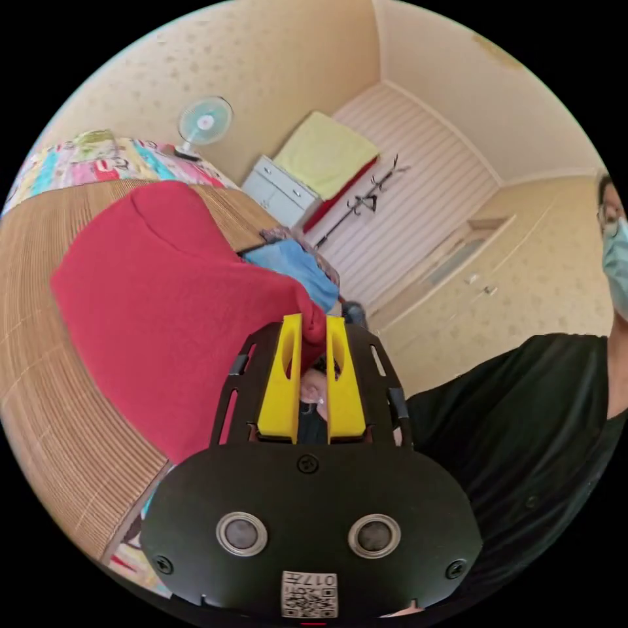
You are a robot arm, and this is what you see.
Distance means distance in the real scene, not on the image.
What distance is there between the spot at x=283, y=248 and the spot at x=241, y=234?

23.5 cm

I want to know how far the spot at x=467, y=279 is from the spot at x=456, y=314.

44.9 cm

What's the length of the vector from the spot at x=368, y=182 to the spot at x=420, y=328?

215.2 cm

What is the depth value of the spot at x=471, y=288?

118.2 cm

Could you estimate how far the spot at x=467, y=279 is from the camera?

130.6 cm

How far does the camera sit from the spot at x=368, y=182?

213.9 cm

